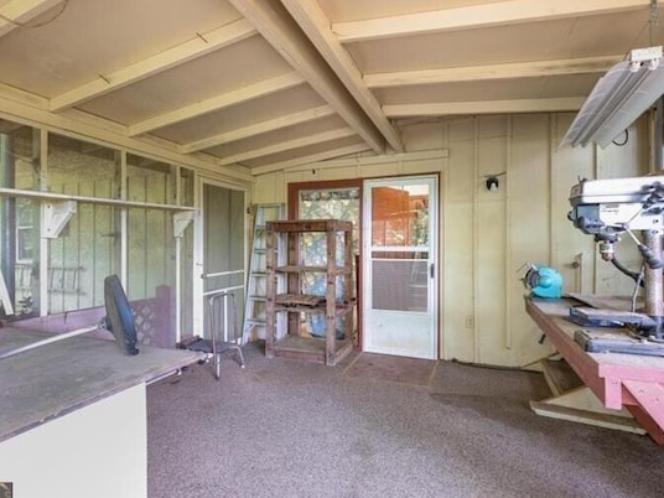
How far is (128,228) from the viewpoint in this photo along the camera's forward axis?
308cm

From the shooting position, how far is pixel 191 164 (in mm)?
3727

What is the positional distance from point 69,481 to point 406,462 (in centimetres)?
169

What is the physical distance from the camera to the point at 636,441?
2.34 metres

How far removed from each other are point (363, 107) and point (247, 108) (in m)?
0.95

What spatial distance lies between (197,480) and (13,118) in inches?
99.5

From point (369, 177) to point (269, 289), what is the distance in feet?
5.80

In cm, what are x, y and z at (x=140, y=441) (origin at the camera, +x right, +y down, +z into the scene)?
(-74, 75, 139)

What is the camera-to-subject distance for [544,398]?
2.96m

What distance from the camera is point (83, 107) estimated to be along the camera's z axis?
2608 mm

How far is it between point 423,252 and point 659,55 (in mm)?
2724

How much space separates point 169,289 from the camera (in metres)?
3.49

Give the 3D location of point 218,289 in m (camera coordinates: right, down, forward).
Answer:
(-1.34, 0.47, 4.19)

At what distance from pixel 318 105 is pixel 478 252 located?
2257 mm

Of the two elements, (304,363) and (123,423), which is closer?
(123,423)

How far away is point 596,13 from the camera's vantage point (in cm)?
165

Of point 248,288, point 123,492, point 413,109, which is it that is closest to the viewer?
point 123,492

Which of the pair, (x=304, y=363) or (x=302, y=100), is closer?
(x=302, y=100)

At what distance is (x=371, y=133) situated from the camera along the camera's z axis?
3.48 metres

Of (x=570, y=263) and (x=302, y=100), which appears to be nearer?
(x=302, y=100)

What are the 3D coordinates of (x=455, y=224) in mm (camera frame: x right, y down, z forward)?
(1360, -270, 3907)

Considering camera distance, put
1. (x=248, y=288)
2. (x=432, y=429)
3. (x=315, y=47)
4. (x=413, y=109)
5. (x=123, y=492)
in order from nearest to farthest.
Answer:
(x=123, y=492) < (x=315, y=47) < (x=432, y=429) < (x=413, y=109) < (x=248, y=288)

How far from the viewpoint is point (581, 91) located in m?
2.70
